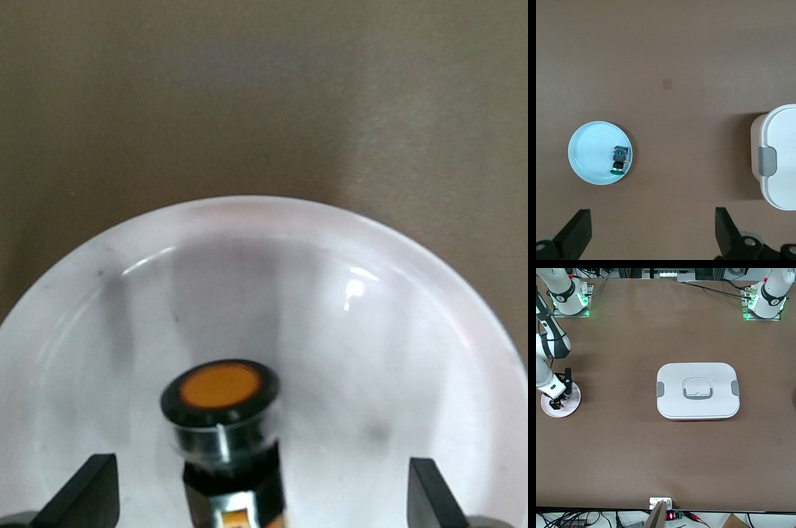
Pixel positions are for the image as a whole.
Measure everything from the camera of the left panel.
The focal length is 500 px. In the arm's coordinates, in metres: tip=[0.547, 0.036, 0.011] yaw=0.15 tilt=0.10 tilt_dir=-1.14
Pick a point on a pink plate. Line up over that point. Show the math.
Pink plate: pixel (399, 340)
Spot straight below the gripper: (268, 470)
Offset right in the image ≈ 0.045 m
Offset up in the image ≈ 0.042 m
Image right, in the arm's axes = (cos(yaw), sin(yaw)) = (cos(0.15), sin(0.15)) = (0.989, 0.149)
Image up, in the arm's axes = (-sin(yaw), cos(yaw)) = (-0.149, 0.989)
Move = offset right · image right + offset up · image up = 0.045 · (0.989, 0.149) + 0.042 · (-0.149, 0.989) = (0.038, 0.048) m
New position = tip + move = (0.547, 0.036) + (0.038, 0.048) = (0.585, 0.084) m
Distance to move = √(0.038² + 0.048²) = 0.061 m
Lined up to begin with (within 0.02 m)? 0.061 ≥ 0.02, so no
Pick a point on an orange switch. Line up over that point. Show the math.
Orange switch: pixel (223, 466)
Spot straight below the gripper: (268, 470)
Offset right in the image ≈ -0.012 m
Offset up in the image ≈ 0.017 m
Image right, in the arm's axes = (cos(yaw), sin(yaw)) = (cos(0.15), sin(0.15)) = (0.989, 0.149)
Image up, in the arm's axes = (-sin(yaw), cos(yaw)) = (-0.149, 0.989)
Move = offset right · image right + offset up · image up = -0.012 · (0.989, 0.149) + 0.017 · (-0.149, 0.989) = (-0.014, 0.015) m
New position = tip + move = (0.547, 0.036) + (-0.014, 0.015) = (0.533, 0.051) m
Distance to move = √((-0.014)² + 0.015²) = 0.021 m
Lined up to begin with (within 0.02 m)? 0.021 ≥ 0.02, so no
